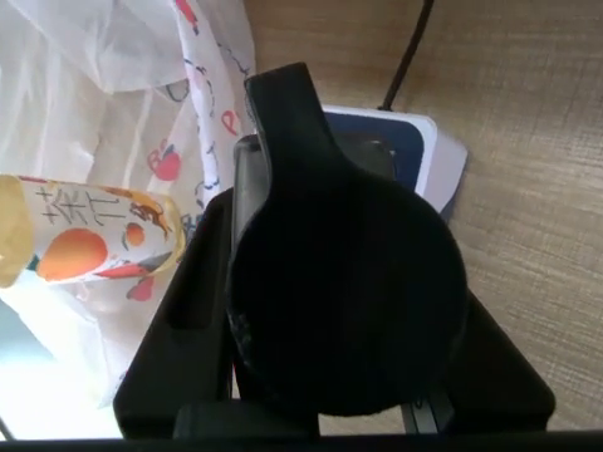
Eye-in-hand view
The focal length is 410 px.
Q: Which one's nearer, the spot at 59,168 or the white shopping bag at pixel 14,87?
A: the white shopping bag at pixel 14,87
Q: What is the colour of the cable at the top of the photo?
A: Black
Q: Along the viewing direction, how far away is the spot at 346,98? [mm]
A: 254mm
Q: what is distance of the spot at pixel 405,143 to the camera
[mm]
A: 176mm
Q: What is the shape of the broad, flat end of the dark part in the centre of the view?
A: Round, like a disc
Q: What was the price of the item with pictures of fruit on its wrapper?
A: The photo cannot show its price.
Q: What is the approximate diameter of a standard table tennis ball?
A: A standard table tennis ball is about 40 millimetres in diameter.
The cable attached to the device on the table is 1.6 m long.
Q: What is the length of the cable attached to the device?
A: The cable is 1.6 m long.
